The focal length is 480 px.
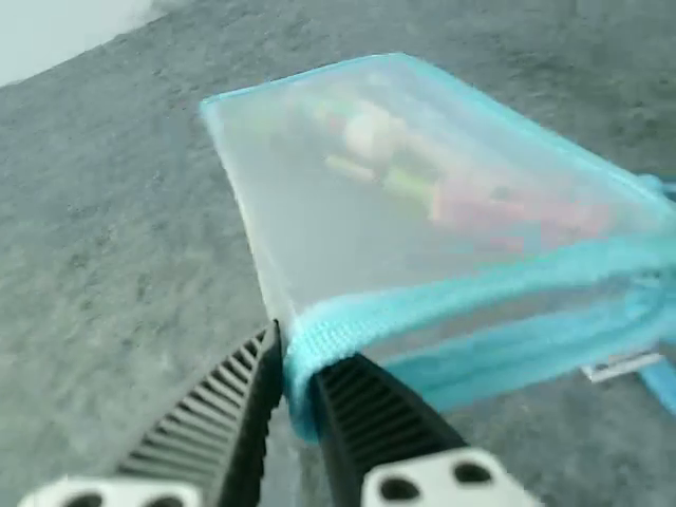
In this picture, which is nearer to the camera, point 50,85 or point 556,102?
point 556,102

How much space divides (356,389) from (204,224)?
0.571ft

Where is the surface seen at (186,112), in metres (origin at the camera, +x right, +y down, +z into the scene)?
(-0.095, -0.090, 0.305)

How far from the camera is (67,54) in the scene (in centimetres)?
36.9

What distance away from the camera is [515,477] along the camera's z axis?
161mm

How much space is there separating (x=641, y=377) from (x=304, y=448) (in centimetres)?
12.5

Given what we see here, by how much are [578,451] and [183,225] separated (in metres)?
0.20

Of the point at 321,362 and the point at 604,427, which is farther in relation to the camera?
the point at 604,427

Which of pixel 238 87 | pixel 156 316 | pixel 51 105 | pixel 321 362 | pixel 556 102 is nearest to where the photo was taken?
pixel 321 362

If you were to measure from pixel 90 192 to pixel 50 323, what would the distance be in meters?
0.09

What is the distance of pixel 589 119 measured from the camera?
0.777 ft

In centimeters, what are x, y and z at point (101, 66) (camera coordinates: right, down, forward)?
(-17.3, -13.9, 35.5)

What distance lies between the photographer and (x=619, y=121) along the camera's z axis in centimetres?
23.2

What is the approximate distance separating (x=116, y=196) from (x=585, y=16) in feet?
0.96

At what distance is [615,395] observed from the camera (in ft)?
0.56

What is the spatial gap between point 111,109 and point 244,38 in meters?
0.10

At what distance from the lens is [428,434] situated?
85mm

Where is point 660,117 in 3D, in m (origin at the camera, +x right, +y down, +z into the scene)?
(0.156, -0.065, 0.229)

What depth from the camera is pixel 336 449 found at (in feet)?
0.28

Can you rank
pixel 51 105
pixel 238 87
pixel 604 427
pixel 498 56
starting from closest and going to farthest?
pixel 604 427 → pixel 498 56 → pixel 238 87 → pixel 51 105

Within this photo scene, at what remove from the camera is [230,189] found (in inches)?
10.27

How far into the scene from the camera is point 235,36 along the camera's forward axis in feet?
1.12

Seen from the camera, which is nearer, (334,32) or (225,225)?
(225,225)
